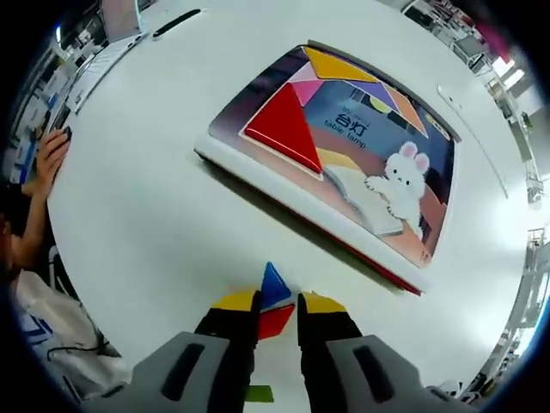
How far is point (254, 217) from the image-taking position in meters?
0.129

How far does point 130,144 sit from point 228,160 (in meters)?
0.135

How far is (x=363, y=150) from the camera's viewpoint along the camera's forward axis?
113 mm

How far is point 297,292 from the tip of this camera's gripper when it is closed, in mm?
9

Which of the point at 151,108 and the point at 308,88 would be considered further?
the point at 151,108

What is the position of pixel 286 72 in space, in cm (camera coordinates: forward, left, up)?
(12.7, -0.7, 11.8)

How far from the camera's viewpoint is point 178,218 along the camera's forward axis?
12.9cm

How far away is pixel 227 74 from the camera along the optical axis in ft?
0.485

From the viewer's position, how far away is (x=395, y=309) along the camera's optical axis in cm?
11.8

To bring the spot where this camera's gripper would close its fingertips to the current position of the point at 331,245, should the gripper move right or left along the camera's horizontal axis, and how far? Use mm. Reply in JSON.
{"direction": "right", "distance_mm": 27}

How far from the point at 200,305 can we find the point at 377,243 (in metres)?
0.138

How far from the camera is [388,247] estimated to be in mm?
102

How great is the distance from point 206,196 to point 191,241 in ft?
0.120

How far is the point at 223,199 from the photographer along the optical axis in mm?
131

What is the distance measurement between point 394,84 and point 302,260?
7.48 inches

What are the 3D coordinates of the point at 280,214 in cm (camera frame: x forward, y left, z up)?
(12.9, -0.2, -0.5)

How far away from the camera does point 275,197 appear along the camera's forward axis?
0.109 m

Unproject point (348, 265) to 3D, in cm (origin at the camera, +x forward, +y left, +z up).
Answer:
(12.5, -5.3, -4.3)

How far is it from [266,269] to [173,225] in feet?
0.268

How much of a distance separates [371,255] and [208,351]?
102 millimetres

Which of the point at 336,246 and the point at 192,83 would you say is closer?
the point at 336,246

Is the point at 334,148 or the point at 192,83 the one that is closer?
the point at 334,148

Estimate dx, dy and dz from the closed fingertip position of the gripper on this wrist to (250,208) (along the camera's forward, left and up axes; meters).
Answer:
(0.002, 0.031, 0.055)

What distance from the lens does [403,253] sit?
3.96 inches

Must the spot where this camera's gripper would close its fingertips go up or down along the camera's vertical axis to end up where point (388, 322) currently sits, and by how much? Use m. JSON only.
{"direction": "down", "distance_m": 0.047}
